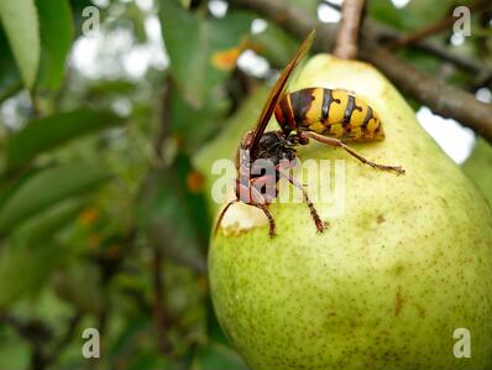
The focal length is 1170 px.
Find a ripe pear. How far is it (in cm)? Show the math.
Location: (366, 255)
Endpoints: (237, 349), (467, 181)
Apparent size = √((467 - 237)² + (349 - 181)²) = 285 px
Physical size ≈ 6.0 cm
Distance = focal length · physical size / apparent size = 1170 · 6.0 / 285 = 24.6 cm
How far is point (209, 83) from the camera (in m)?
0.328
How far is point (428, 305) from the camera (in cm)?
24.2
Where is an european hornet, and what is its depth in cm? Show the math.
Location: (297, 130)
Endpoints: (215, 227), (349, 93)
Apparent size = √((349 - 215)² + (227 - 93)²) = 190 px
Physical size ≈ 4.1 cm
Distance = focal length · physical size / apparent size = 1170 · 4.1 / 190 = 25.2 cm
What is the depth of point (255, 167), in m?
0.257
